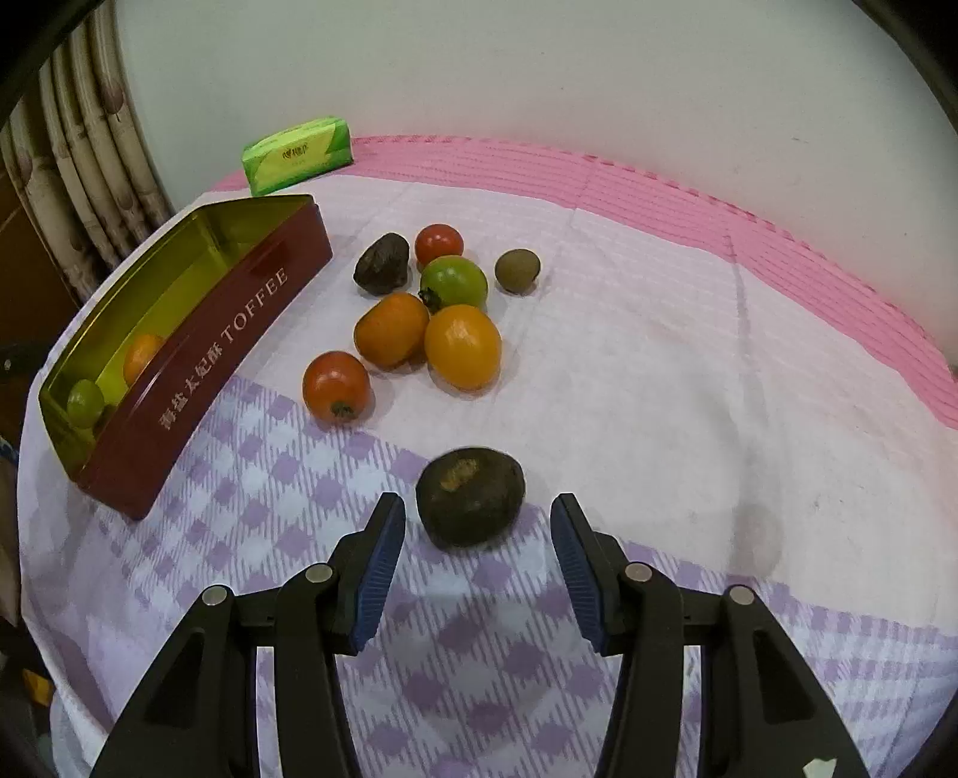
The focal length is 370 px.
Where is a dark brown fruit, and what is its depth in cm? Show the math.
Pixel: (469, 506)
Endpoints: (417, 507), (525, 487)
Size in the image = sqrt((525 - 417)**2 + (507 - 487)**2) = 110 px
Physical size ~ 3.8 cm
Distance = focal length * physical size / size in the image = 370 * 3.8 / 110 = 12.8 cm
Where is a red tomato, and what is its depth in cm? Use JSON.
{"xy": [335, 386], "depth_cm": 14.6}
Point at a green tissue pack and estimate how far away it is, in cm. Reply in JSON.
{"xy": [297, 154], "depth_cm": 31.5}
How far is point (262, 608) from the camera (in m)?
0.07
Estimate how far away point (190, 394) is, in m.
0.15
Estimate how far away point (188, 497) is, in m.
0.14
